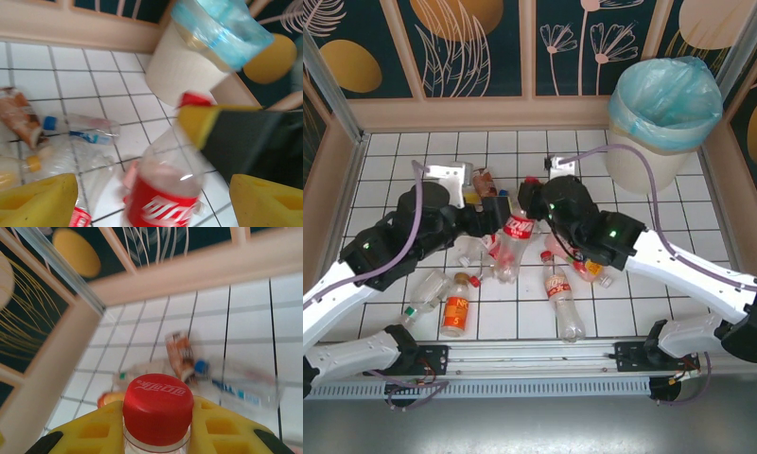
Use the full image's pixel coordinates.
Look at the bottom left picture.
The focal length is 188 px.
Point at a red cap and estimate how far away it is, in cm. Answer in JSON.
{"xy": [157, 407], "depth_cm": 7.1}
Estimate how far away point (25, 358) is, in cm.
60.5
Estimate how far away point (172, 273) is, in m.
0.621
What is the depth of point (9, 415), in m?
0.557
